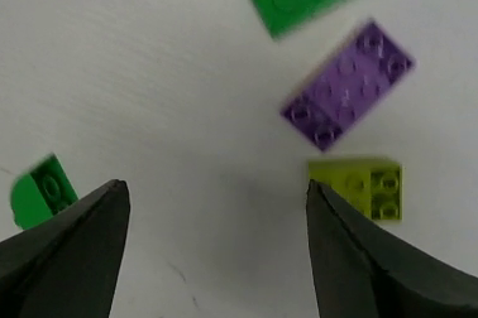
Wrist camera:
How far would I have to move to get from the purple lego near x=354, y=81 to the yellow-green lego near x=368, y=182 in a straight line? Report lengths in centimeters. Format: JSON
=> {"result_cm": 5.2}
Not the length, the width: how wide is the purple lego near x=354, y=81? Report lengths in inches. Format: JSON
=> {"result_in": 1.3}
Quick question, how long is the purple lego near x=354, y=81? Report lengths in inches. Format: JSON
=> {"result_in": 2.4}
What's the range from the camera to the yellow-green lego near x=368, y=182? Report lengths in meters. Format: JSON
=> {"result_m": 0.250}
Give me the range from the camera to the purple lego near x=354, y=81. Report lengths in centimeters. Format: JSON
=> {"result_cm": 23.7}
